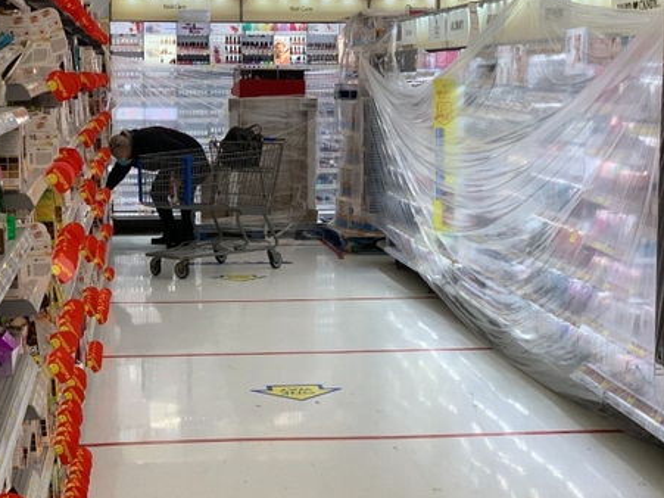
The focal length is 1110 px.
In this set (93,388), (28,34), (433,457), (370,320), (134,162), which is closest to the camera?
(28,34)

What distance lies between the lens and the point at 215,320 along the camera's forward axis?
693cm

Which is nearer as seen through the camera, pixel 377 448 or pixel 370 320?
pixel 377 448

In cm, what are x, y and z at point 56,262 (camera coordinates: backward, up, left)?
(-327, -4, 81)

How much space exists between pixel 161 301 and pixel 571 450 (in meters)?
3.87

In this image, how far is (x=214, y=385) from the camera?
17.6 feet

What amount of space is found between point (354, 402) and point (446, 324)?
1797 millimetres

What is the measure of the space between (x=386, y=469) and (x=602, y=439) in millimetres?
918

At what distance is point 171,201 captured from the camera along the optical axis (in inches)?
353

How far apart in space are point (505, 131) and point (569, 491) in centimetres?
206

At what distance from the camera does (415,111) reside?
23.2 feet

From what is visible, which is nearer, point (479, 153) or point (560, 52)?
point (560, 52)

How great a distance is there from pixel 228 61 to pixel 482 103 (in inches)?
267

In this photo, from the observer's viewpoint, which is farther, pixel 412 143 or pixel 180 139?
pixel 180 139

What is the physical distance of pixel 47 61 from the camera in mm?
3315

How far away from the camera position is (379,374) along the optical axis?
18.2 feet

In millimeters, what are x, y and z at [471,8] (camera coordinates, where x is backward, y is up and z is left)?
(-6369, 1368, -795)

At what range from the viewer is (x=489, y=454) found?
14.1ft

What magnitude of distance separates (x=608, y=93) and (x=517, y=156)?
104cm

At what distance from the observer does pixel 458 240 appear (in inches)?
246

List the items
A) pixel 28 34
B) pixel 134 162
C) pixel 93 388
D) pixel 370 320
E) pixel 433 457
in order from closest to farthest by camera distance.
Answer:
pixel 28 34 → pixel 433 457 → pixel 93 388 → pixel 370 320 → pixel 134 162

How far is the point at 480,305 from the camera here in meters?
5.87

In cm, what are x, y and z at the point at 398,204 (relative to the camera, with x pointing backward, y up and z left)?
(-801, 32, -48)
